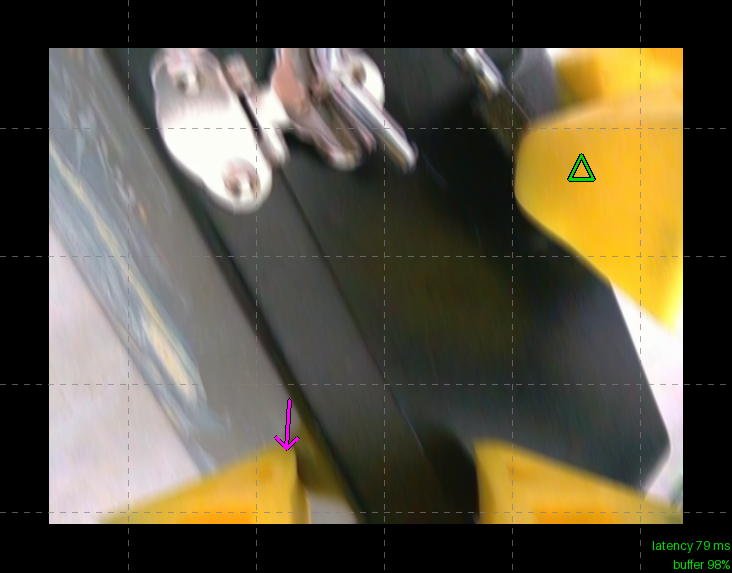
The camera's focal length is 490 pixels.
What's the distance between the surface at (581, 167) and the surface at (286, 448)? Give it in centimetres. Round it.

7 cm

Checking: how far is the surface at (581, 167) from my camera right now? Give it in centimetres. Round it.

8 cm

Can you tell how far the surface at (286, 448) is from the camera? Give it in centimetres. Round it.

9 cm

